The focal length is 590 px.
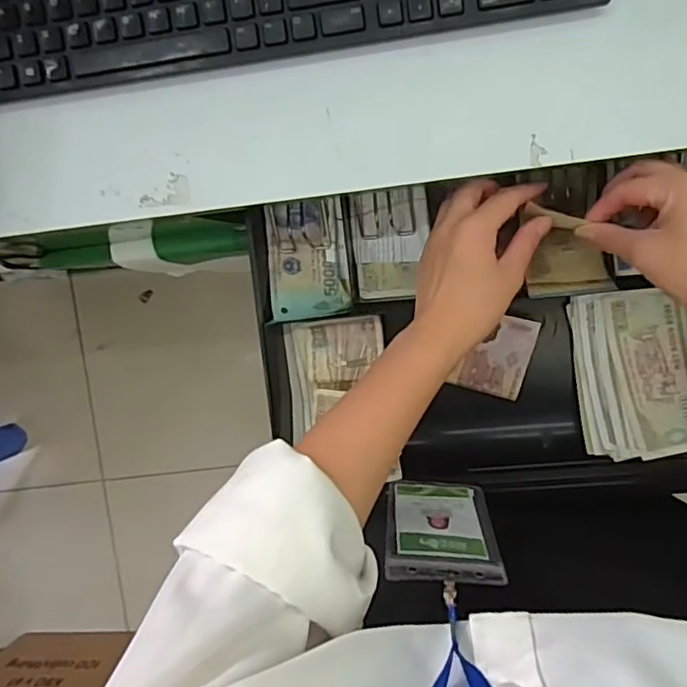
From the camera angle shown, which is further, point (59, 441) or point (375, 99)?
point (59, 441)

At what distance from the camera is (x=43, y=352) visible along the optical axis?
4.730 feet

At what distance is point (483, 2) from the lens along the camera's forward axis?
33.9 centimetres

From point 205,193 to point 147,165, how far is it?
1.67 inches

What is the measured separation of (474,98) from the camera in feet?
1.19

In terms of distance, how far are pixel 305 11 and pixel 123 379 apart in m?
1.16

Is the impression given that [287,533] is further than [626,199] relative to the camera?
No

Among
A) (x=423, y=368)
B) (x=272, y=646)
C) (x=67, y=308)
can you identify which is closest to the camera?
(x=272, y=646)

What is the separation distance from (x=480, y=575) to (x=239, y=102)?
0.32m

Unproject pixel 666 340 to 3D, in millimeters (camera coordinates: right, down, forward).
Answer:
(258, -4, 451)

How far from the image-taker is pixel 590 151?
35.3 cm

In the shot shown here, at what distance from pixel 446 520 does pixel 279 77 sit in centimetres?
30.4

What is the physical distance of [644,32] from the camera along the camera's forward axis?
0.33 m

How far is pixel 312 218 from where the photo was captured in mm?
490

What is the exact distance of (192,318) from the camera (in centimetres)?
137.0

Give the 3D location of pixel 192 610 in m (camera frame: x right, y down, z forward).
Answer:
(-0.065, 0.116, 0.284)

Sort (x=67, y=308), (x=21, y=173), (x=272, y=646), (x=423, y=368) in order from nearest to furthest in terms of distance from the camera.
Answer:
(x=272, y=646)
(x=423, y=368)
(x=21, y=173)
(x=67, y=308)

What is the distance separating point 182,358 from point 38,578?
801 millimetres

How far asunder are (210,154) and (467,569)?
0.30 meters

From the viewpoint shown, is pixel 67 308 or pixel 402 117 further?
pixel 67 308

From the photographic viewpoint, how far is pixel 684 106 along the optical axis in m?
0.34

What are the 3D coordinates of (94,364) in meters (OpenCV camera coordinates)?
(-0.537, 0.037, 1.367)

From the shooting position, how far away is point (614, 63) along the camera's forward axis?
33.7 centimetres
